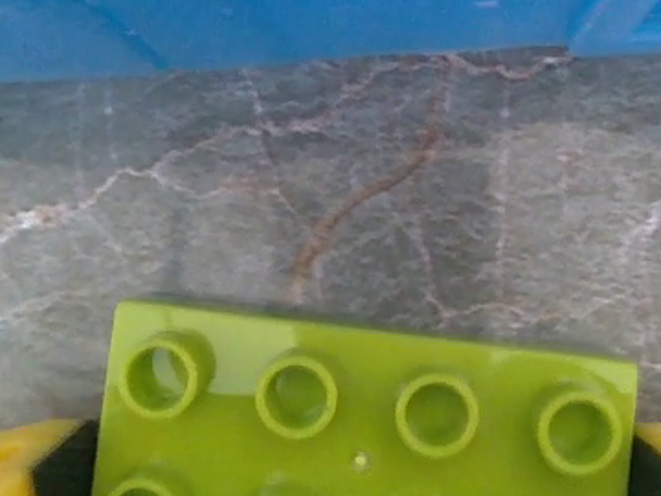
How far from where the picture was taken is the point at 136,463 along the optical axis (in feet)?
0.294

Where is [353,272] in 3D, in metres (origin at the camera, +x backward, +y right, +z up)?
(-0.097, 0.003, -0.003)

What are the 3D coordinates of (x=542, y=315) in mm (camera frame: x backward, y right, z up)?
(-95, 28, -9)

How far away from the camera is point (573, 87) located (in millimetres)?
95

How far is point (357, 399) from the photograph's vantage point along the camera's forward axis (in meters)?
0.087

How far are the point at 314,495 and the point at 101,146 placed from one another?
0.053 metres

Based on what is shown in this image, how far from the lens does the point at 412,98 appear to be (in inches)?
3.78

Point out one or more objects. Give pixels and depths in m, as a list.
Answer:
- green lego [358,454]: 0.087 m

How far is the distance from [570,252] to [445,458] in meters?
0.031

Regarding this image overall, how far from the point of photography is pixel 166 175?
9.9 cm

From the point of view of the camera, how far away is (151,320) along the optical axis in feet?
0.295

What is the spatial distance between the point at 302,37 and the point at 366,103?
3.4 centimetres

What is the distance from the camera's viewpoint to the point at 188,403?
86mm

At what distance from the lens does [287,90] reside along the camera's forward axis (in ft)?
0.319

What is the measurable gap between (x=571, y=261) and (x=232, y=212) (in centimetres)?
4.6
